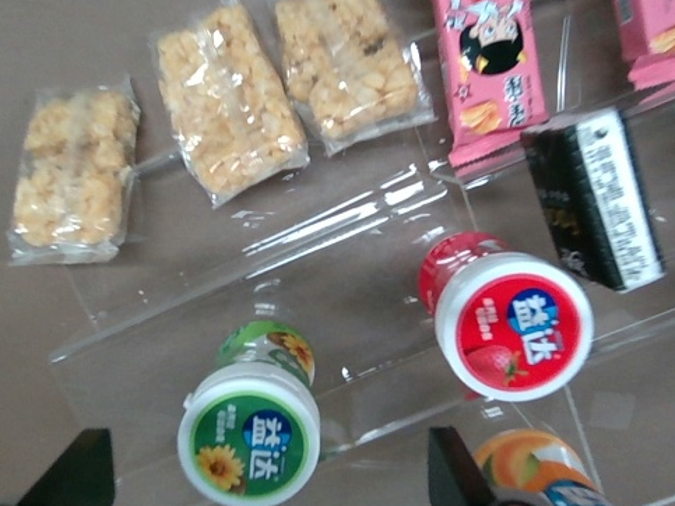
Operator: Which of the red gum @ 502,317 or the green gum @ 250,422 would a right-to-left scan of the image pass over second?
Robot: the green gum
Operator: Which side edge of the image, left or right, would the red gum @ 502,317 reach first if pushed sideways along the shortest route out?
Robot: right
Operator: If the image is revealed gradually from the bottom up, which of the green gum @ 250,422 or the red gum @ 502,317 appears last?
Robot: the red gum
